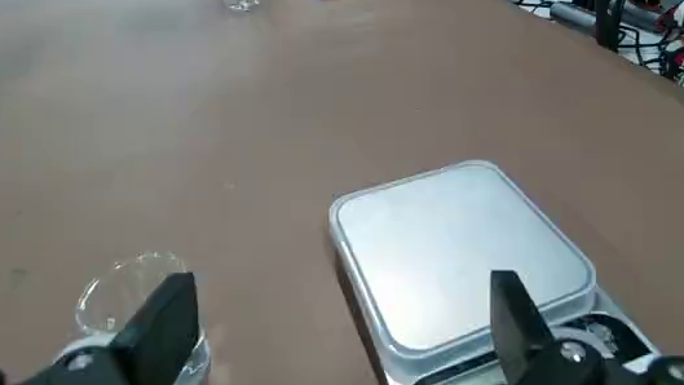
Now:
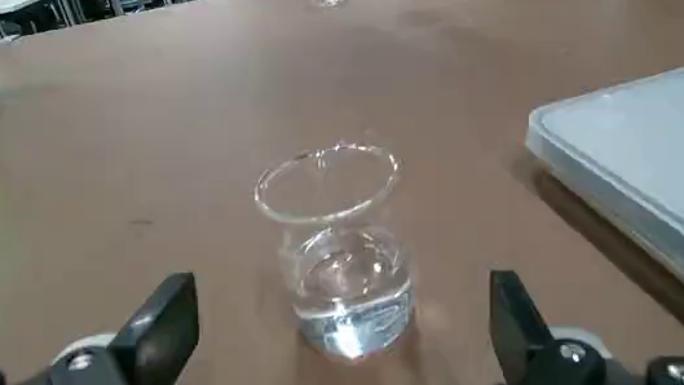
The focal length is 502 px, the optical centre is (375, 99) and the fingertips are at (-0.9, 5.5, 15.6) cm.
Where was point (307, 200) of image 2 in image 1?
[119, 308]
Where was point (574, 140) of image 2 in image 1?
[352, 234]
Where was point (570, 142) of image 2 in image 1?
[348, 237]
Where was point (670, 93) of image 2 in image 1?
[440, 191]
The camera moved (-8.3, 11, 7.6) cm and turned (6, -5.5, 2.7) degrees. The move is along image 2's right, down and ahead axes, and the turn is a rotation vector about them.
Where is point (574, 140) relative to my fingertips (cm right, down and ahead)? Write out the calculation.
Same point in image 1: (352, 234)
Lens distortion: small
Corrected for the turn = (352, 234) rotated by (-6, 5.5, -2.7) degrees = (408, 292)
Parallax in x = 408 - 574 = -166 px
Pixels from centre = 408 - 375 = 33 px
Depth = (focal length * move right - pixels from centre * move ahead) / parallax = (502 * (-8.3) - 33 * 7.6) / (-166) = (-4166.6 - 250.8) / (-166) = -4417.4 / (-166) = 26.6 cm
Right of the camera = (x - centre x) * depth / focal length = (574 - 375) * 26.6 / 502 = 10.5 cm
Down from the camera = (y - centre y) * depth / focal length = (140 - 99) * 26.6 / 502 = 2.2 cm
From the fingertips = (right, down, depth) - fingertips = (10.5, 2.2, 26.6) - (-0.9, 5.5, 15.6) = (11.4, -3.3, 11.0) cm
Between the fingers? no
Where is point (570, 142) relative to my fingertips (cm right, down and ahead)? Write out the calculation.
Same point in image 1: (348, 237)
Lens distortion: small
Corrected for the turn = (348, 237) rotated by (-6, 5.5, -2.7) degrees = (404, 295)
Parallax in x = 404 - 570 = -166 px
Pixels from centre = 404 - 375 = 29 px
Depth = (focal length * move right - pixels from centre * move ahead) / parallax = (502 * (-8.3) - 29 * 7.6) / (-166) = (-4166.6 - 220.4) / (-166) = -4387 / (-166) = 26.4 cm
Right of the camera = (x - centre x) * depth / focal length = (570 - 375) * 26.4 / 502 = 10.3 cm
Down from the camera = (y - centre y) * depth / focal length = (142 - 99) * 26.4 / 502 = 2.3 cm
From the fingertips = (right, down, depth) - fingertips = (10.3, 2.3, 26.4) - (-0.9, 5.5, 15.6) = (11.2, -3.2, 10.8) cm
Between the fingers? no
